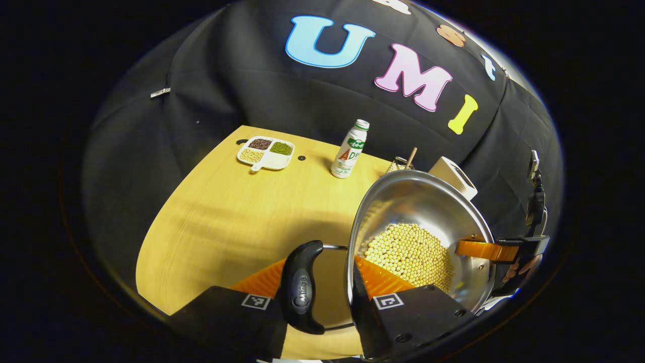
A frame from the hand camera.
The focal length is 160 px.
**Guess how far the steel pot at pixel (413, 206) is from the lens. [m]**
0.224m

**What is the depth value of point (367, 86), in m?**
0.539m

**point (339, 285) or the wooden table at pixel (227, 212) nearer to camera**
point (339, 285)

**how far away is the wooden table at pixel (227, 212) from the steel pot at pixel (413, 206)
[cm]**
35.3cm

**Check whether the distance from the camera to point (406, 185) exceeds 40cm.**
no

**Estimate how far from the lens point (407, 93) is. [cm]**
54.0cm

